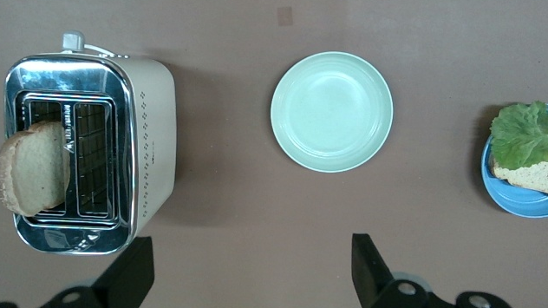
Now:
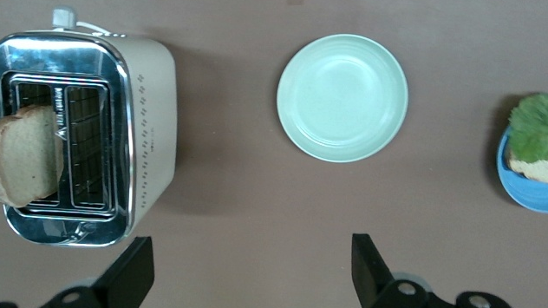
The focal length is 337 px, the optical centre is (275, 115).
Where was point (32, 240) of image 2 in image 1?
[39, 249]
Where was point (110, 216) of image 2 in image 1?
[113, 224]
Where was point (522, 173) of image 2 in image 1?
[506, 180]
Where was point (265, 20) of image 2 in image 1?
[258, 40]
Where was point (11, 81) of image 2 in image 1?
[25, 99]
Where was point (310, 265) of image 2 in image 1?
[306, 275]
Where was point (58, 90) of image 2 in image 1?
[67, 107]
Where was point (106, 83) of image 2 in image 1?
[111, 100]
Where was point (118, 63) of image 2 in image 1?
[122, 82]
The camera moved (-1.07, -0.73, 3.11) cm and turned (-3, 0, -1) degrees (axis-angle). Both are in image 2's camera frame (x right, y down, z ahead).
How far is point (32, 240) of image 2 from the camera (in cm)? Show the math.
Match in image 1: (39, 249)
Lens distortion: small
Corrected for the turn = (39, 249) rotated by (3, 0, 1) degrees = (41, 225)
Parallax in y = 225 - 240 = -15 px
Pixels from centre = 225 - 115 = 110 px
Depth = (focal length · move down - pixels from centre · move ahead) / parallax = (337 · (-0.73) - 110 · 3.11) / (-15) = (-246.01 - 342.1) / (-15) = -588.11 / (-15) = 39.2 cm
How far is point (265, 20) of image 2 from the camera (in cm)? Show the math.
Match in image 1: (258, 40)
Lens distortion: small
Corrected for the turn = (258, 40) rotated by (3, 0, 1) degrees = (259, 21)
Parallax in x = 259 - 265 = -6 px, too small to triangulate
Depth by eye ≈ 51.4 cm
